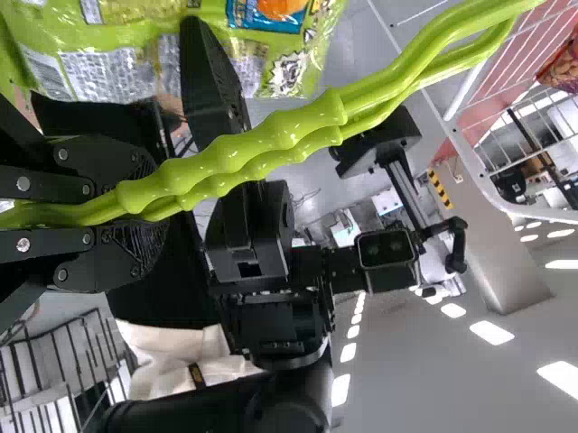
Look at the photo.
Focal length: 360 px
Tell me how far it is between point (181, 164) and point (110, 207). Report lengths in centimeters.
~3.0 centimeters.
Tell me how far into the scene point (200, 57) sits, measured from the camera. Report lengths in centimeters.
~20.1 centimeters.
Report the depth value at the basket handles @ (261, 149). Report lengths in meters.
~0.121 meters.
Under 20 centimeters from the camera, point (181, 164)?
Yes.
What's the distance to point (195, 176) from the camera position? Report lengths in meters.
~0.126 meters.
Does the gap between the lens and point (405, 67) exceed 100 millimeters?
Yes.
